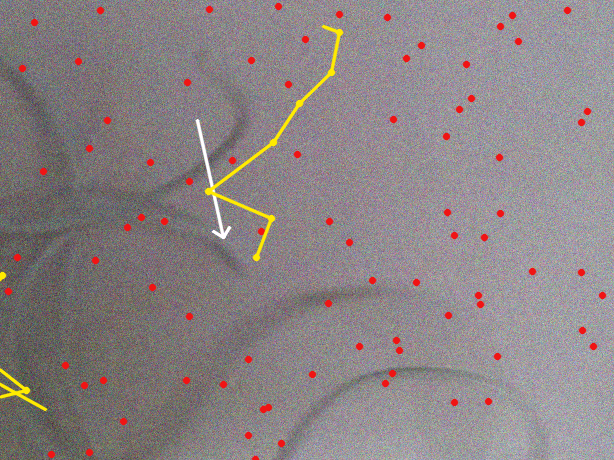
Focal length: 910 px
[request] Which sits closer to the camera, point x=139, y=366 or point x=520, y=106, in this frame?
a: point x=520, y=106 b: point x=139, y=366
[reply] b
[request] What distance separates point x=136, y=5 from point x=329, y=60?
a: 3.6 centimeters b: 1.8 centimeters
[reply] a
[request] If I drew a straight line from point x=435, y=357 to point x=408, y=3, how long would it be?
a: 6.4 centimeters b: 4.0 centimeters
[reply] a
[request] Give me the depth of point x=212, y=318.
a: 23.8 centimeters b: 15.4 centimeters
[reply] b
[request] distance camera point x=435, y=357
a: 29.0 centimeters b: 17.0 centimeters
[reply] b
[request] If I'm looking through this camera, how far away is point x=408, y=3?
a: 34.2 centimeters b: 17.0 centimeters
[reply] b
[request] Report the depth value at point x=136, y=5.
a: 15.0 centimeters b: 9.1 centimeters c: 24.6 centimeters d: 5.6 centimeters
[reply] a
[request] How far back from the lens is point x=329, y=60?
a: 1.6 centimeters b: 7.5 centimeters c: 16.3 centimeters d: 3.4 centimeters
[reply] c
